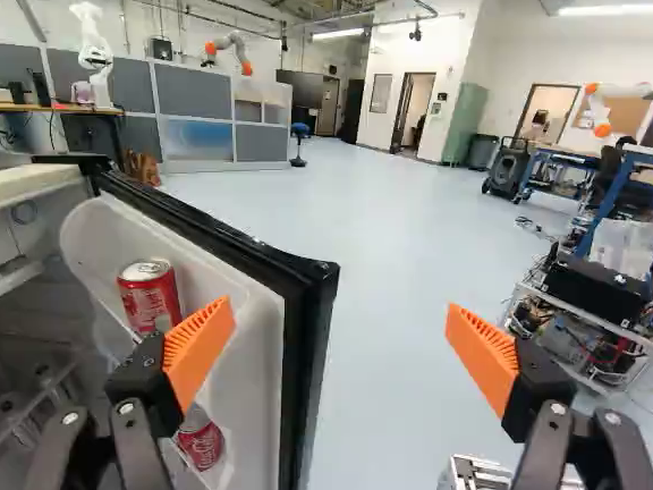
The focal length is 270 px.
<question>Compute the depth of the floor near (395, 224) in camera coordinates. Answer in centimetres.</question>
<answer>273.1 centimetres.</answer>
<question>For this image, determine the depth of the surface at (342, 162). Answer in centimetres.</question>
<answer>551.3 centimetres.</answer>
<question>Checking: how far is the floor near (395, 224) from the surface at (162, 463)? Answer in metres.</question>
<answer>2.765 metres.</answer>
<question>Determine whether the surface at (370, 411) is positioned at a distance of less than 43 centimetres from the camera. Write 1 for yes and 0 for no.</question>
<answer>0</answer>
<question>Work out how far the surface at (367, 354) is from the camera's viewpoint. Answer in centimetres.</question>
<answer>119.1 centimetres.</answer>
